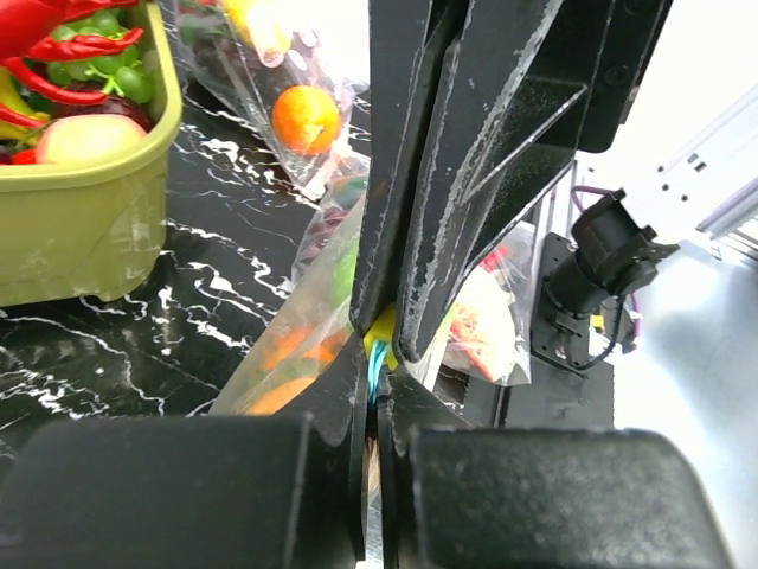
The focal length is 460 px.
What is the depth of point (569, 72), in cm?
11.4
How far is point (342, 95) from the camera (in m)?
0.541
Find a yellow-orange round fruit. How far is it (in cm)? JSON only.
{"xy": [306, 121], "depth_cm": 50.2}
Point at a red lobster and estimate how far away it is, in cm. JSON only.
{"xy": [27, 20], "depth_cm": 30.5}
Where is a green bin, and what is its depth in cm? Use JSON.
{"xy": [83, 230], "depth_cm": 29.2}
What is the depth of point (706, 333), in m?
0.607
